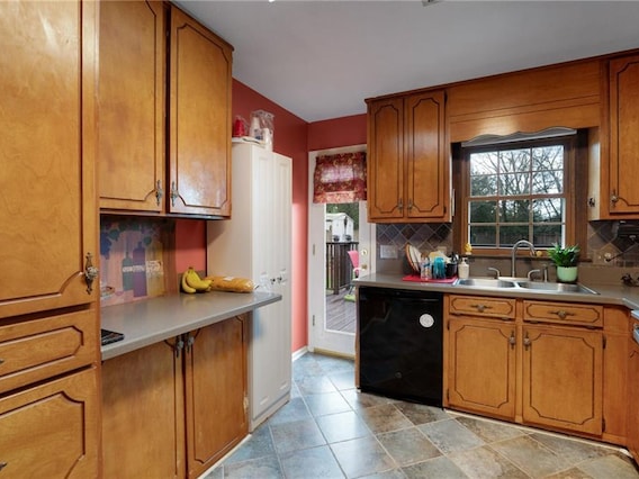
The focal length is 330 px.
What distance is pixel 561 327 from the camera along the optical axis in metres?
2.08

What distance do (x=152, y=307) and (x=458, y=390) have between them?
212cm

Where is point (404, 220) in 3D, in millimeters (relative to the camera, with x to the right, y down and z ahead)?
(723, -158, 2790)

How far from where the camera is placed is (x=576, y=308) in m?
2.05

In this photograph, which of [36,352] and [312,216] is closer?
[36,352]

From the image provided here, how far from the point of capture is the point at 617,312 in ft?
6.43

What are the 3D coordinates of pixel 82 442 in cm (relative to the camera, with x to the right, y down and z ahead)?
(-74, 64, 103)

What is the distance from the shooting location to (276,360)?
2385 millimetres

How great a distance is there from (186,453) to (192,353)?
19.5 inches

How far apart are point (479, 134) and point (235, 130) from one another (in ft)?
5.98

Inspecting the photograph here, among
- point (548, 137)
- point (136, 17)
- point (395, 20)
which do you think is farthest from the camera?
point (548, 137)

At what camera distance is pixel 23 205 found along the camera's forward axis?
35.4 inches

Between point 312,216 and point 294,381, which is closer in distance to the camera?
point 294,381

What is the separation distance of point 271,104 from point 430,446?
2911 mm

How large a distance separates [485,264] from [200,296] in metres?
2.31

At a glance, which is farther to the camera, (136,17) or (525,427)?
(525,427)

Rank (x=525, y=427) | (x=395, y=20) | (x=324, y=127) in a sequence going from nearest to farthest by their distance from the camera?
(x=395, y=20) → (x=525, y=427) → (x=324, y=127)

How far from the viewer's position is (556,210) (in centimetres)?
268

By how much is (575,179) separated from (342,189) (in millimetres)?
1945

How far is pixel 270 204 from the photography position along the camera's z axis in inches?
91.4

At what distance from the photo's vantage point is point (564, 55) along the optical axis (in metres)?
2.22

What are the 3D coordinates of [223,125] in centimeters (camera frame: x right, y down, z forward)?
(-59, -70, 202)

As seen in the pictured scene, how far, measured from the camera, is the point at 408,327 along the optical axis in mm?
2495
